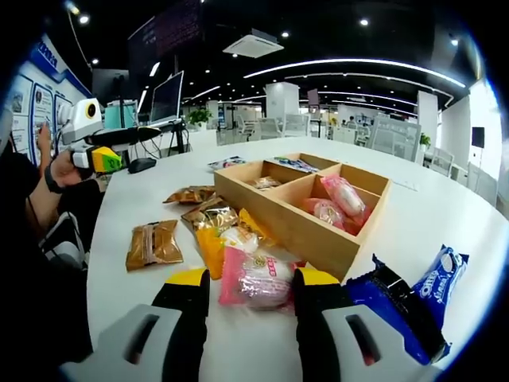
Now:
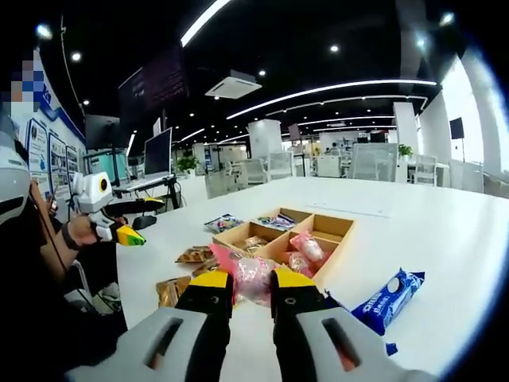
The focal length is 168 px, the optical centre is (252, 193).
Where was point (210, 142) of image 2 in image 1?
[225, 100]
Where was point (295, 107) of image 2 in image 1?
[316, 74]
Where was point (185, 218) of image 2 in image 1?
[188, 161]
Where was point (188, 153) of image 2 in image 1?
[201, 109]
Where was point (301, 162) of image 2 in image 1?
[316, 129]
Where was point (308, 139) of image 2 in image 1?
[325, 109]
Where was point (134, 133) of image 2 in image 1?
[146, 89]
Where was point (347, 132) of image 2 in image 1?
[366, 109]
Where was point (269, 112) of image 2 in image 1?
[288, 76]
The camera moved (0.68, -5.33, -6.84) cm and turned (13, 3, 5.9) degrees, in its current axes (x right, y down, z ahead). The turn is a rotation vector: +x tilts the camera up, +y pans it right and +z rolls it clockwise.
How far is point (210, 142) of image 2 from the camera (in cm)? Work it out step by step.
Match in image 1: (225, 100)
Lens distortion: too large to triangulate
Estimated depth: about 553.3 cm
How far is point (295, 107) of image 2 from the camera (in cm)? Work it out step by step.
Match in image 1: (316, 74)
Lens distortion: too large to triangulate
Estimated depth: about 481.6 cm
